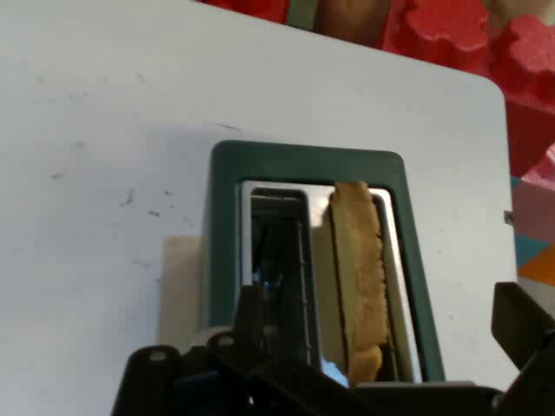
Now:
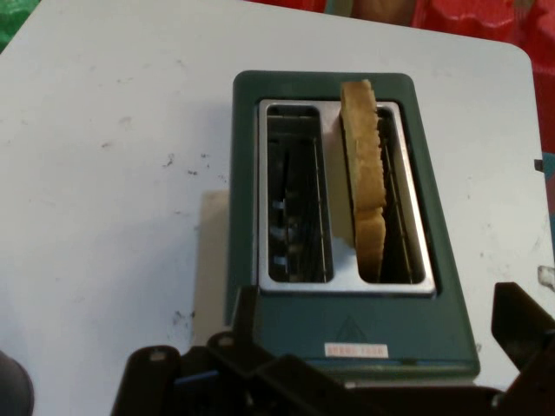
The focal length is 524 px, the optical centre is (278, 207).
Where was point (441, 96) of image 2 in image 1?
[416, 135]
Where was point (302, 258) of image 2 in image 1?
[277, 341]
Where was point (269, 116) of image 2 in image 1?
[252, 197]
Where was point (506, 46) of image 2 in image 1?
[481, 81]
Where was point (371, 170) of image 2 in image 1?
[374, 310]
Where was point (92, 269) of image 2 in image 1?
[40, 329]
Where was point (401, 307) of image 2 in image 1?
out of view
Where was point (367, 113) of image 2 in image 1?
[370, 237]
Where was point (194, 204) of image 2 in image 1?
[155, 251]
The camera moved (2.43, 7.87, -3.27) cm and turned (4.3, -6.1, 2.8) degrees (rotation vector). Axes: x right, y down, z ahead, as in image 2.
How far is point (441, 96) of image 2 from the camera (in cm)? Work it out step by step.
Same point in image 1: (416, 135)
Lens distortion: small
Corrected for the turn = (416, 135) rotated by (-4.3, 6.1, -2.8) degrees = (473, 165)
Disparity in y = 165 - 96 = 69 px
Pixels from centre = 165 - 207 = -42 px
Depth = (focal length · move down - pixels from centre · move ahead) / disparity = (524 · 7.87 - (-42) · (-3.27)) / 69 = (4123.88 - 137.34) / 69 = 3986.54 / 69 = 57.8 cm
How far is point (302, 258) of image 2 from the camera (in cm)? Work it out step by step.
Same point in image 1: (277, 341)
Lens distortion: small
Corrected for the turn = (277, 341) rotated by (-4.3, 6.1, -2.8) degrees = (341, 383)
Disparity in y = 383 - 258 = 125 px
Pixels from centre = 383 - 207 = 176 px
Depth = (focal length · move down - pixels from centre · move ahead) / disparity = (524 · 7.87 - 176 · (-3.27)) / 125 = (4123.88 - (-575.52)) / 125 = 4699.4 / 125 = 37.6 cm
